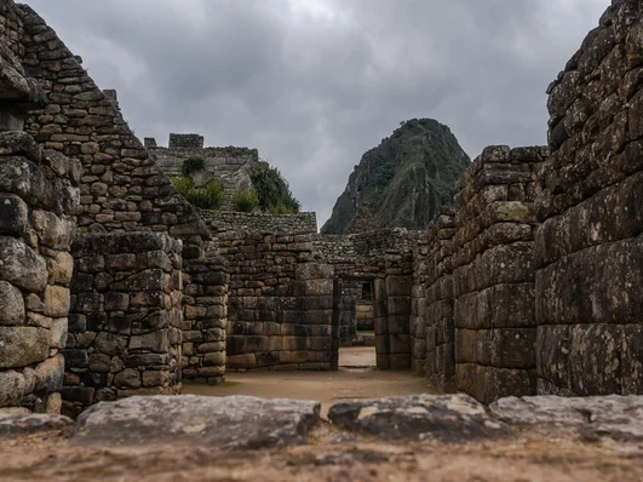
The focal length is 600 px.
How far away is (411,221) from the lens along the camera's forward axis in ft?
166

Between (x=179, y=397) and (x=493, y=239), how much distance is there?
500 centimetres

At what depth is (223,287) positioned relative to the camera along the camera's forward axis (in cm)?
1256

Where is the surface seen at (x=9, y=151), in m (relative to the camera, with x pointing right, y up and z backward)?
(-2.24, 0.64, -4.36)

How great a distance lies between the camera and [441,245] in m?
10.6

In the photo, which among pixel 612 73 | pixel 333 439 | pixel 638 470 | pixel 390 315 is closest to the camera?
pixel 638 470

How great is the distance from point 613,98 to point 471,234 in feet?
13.6

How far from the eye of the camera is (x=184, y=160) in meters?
31.8

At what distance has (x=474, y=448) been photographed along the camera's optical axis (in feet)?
6.79

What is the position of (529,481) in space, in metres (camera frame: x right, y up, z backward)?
(0.61, -0.70, -1.76)

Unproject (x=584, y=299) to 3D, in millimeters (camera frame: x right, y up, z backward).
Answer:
(1810, -405, -4133)

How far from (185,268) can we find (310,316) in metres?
4.53

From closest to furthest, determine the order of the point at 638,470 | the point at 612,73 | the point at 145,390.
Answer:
1. the point at 638,470
2. the point at 612,73
3. the point at 145,390

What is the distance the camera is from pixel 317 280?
641 inches

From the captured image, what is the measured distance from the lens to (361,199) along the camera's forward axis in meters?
63.0

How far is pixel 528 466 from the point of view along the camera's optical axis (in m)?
1.88

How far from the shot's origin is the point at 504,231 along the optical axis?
6.75 m

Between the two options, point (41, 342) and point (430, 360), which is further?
point (430, 360)

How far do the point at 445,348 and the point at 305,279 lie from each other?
6.72 m

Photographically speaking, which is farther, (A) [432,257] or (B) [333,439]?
(A) [432,257]

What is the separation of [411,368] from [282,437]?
1474 centimetres

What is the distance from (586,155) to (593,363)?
4.89ft

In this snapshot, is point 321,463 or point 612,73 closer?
point 321,463
